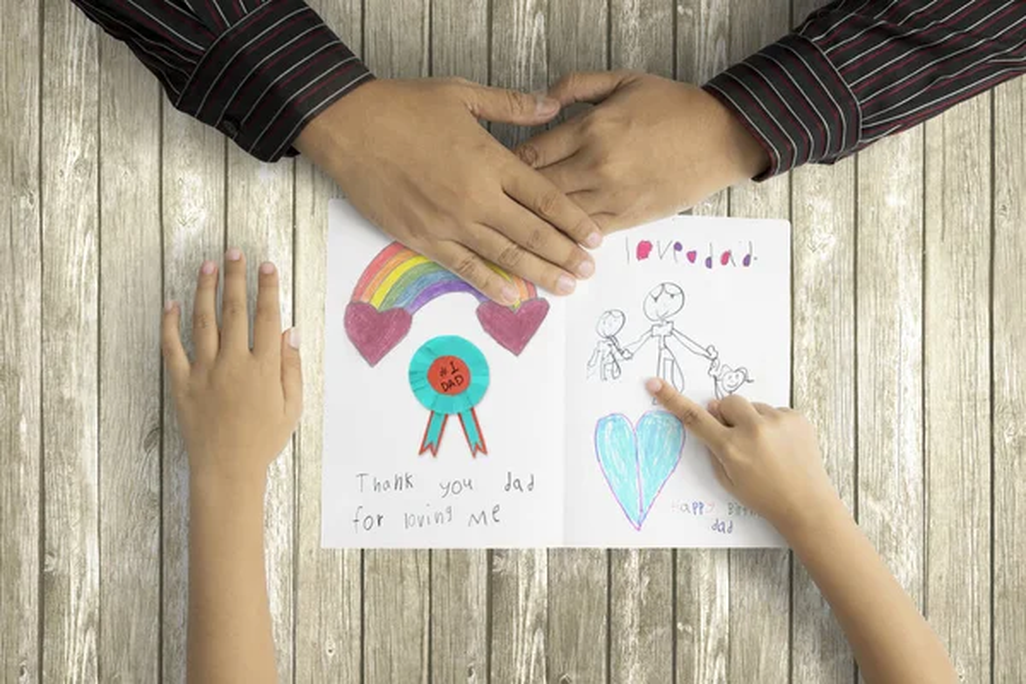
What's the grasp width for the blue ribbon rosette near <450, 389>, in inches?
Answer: It's about 1.8 inches across.
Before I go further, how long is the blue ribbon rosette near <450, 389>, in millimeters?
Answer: Around 76 millimeters, longest side.
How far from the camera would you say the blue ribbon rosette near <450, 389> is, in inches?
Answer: I'd estimate 25.2 inches.
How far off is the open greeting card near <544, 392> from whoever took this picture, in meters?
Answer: Approximately 0.647 meters.
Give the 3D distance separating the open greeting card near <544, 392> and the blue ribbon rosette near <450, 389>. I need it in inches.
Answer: It's about 2.4 inches.
